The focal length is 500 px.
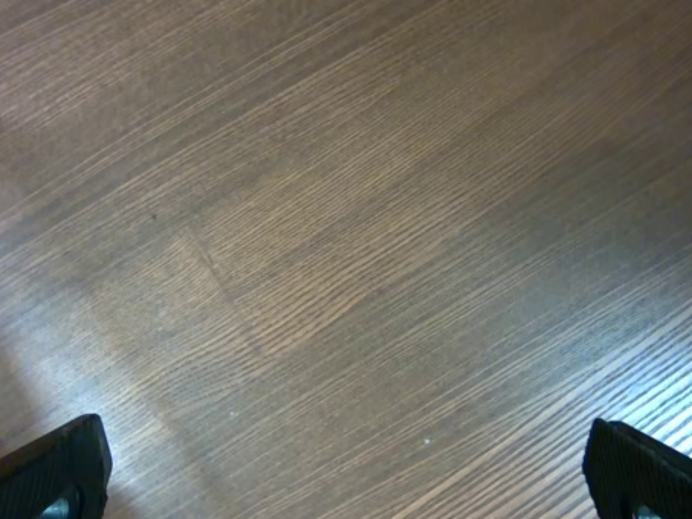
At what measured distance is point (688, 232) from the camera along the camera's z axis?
12.28 inches

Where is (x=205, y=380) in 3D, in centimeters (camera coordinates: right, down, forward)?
(-8.6, 7.5, 30.7)

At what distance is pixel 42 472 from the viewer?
75mm

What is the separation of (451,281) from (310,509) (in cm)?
16.4

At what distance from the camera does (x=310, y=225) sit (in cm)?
31.4

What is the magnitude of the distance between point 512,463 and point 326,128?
240 mm

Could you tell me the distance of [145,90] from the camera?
0.322 meters

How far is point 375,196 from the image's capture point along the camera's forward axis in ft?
1.034

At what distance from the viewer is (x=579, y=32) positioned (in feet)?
1.060

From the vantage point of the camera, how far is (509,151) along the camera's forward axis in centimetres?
31.7

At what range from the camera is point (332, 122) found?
319 millimetres

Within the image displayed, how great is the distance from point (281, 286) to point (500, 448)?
0.168 meters

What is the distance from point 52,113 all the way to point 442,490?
34.2 cm

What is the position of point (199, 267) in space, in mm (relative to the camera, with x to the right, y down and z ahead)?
(-92, 5, 313)

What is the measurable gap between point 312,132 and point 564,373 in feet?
0.724

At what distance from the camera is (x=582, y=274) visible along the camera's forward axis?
0.310 metres

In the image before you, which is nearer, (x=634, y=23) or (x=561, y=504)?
(x=561, y=504)

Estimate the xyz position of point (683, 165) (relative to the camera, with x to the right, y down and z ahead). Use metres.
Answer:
(0.221, -0.062, 0.316)

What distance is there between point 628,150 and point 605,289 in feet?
0.304
